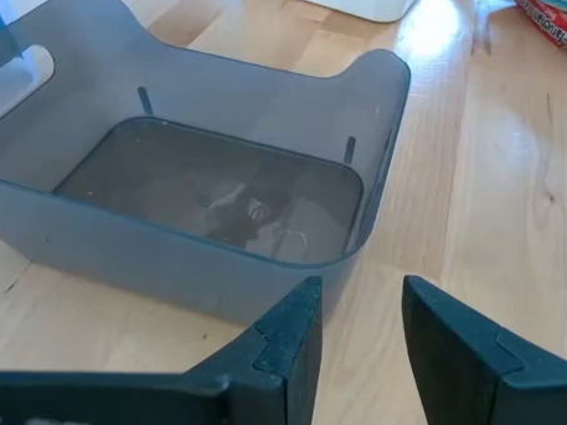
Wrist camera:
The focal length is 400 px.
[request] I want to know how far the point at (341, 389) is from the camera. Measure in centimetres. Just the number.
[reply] 18.2
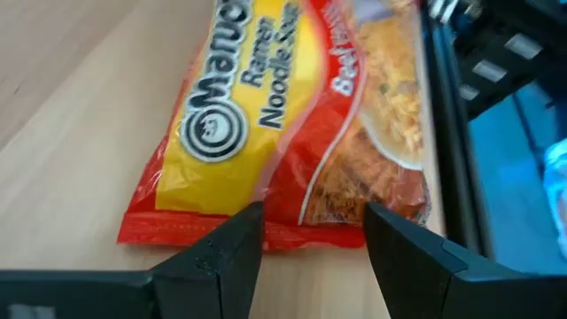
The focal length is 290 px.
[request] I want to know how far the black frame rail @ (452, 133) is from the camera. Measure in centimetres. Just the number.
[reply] 18.7
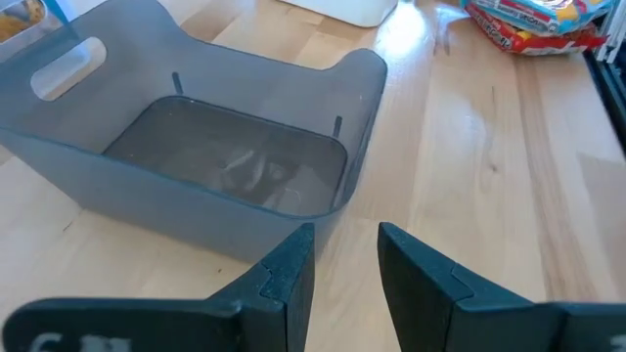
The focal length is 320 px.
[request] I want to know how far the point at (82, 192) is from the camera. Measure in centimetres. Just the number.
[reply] 18.1
